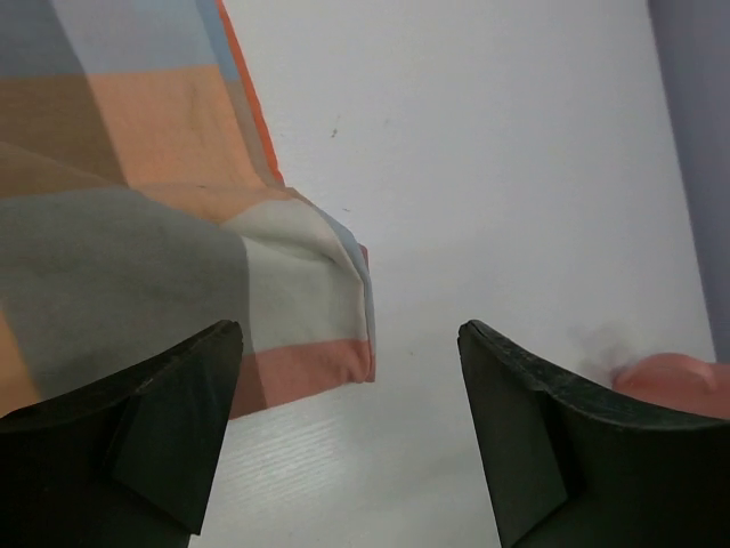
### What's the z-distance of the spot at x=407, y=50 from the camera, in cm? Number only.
32.5

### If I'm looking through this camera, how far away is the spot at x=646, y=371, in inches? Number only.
15.3

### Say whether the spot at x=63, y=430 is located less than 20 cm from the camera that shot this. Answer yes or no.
Yes.

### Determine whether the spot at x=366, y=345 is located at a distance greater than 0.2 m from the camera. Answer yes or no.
Yes.

